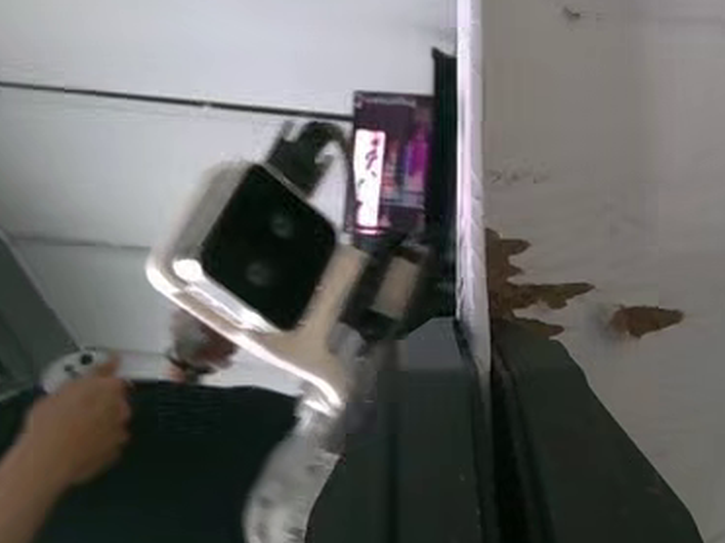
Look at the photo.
Pixel (692, 174) or pixel (176, 413): which one is farther away from the camera? Tell me briefly. Answer: Pixel (176, 413), I'd say.
i need the depth for pixel (647, 153)
Report lengths in millimetres. Tell me briefly. Answer: Close to 131mm.
So how far away from us is pixel (720, 461) in this picture? Report lengths in millimetres. Tell me briefly. Answer: Depth: 114mm.
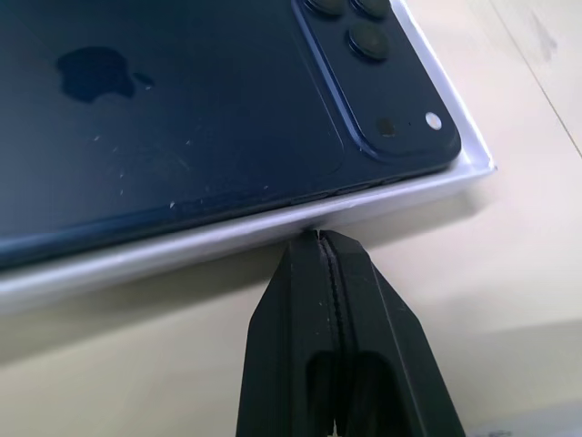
Pixel (207, 123) or pixel (30, 244): which one is farther away from the camera? Tell me briefly. Answer: Pixel (207, 123), I'd say.
i need the depth for pixel (115, 331)
Report lengths in millimetres. Tell me briefly. Answer: Close to 83mm.
So how far away from us is pixel (413, 94) in this picture? Report lengths in millimetres. Tell me briefly. Answer: Depth: 113mm.
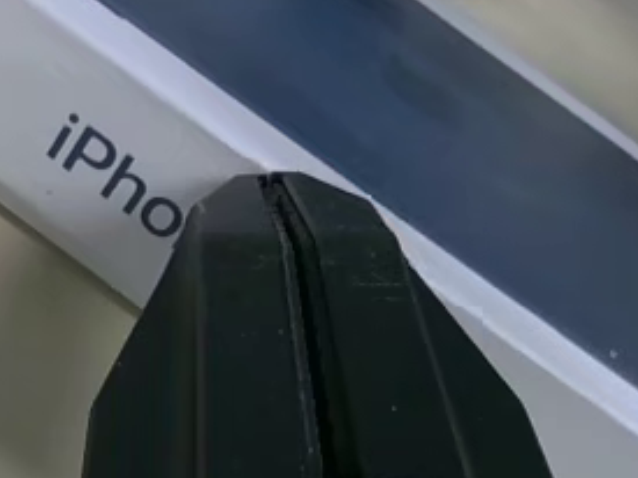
Pixel (221, 342) or pixel (42, 91): which one is farther away from the camera? Tell me briefly. Answer: Pixel (42, 91), I'd say.
i need the depth for pixel (377, 307)
Report lengths in millimetres. Tell me briefly. Answer: Close to 71mm.
So how far away from us is pixel (504, 428) in this picture? Report lengths in millimetres. Tell me briefly. Answer: Depth: 68mm.
